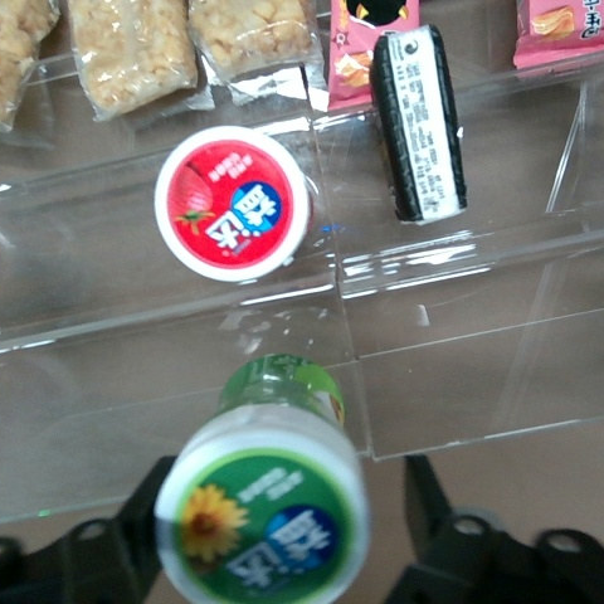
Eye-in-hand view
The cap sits 3.4 centimeters from the gripper's fingertips.
